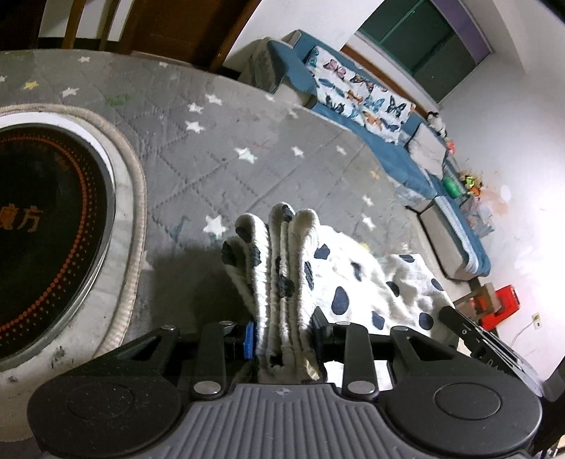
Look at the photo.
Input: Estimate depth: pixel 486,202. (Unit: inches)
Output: 91.3in
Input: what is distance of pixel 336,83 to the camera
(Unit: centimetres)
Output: 175.2cm
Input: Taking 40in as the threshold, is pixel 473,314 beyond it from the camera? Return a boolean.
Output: true
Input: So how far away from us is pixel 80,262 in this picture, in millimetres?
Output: 145mm
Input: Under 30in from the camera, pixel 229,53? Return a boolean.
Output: false
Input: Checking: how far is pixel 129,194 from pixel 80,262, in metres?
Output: 0.074m
